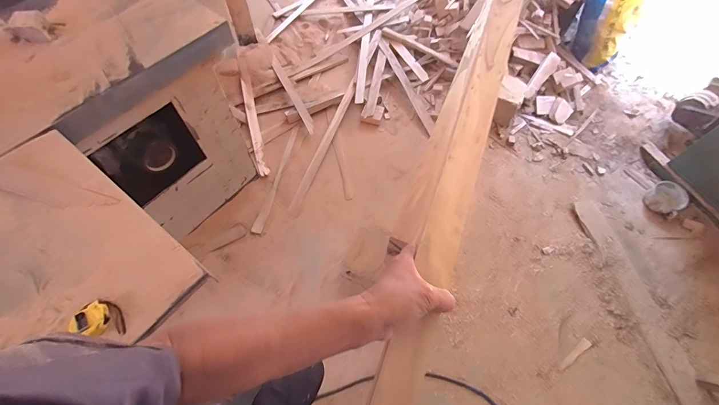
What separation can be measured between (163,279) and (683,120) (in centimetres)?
236.3

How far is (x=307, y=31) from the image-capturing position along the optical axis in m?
2.33

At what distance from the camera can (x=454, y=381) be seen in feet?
4.26

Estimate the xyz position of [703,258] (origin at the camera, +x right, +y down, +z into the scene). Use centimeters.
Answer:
(158.4, 25.7, 151.5)

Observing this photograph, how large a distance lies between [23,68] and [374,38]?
171.6cm

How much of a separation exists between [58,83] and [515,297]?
179.0cm

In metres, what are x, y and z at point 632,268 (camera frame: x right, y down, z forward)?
(1.247, 0.301, 1.500)

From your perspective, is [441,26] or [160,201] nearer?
[160,201]

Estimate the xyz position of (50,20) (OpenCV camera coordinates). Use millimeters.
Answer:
(-995, -587, 1060)

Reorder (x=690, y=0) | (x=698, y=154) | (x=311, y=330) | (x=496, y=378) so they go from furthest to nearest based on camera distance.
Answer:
1. (x=690, y=0)
2. (x=698, y=154)
3. (x=496, y=378)
4. (x=311, y=330)

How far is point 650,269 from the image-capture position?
1.50m

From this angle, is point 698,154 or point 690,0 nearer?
point 698,154

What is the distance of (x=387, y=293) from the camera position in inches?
14.96

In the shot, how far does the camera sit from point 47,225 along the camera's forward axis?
72.6 centimetres

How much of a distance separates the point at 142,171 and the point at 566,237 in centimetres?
189.2

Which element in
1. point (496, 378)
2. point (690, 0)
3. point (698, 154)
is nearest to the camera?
point (496, 378)

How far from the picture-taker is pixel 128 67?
965 millimetres

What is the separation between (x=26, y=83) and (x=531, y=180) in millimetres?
2033

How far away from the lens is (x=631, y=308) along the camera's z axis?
4.648ft

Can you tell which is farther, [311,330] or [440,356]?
[440,356]

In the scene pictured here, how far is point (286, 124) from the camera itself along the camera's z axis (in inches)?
75.61

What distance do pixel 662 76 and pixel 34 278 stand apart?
3.03m

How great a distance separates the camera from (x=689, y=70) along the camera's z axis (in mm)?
1970
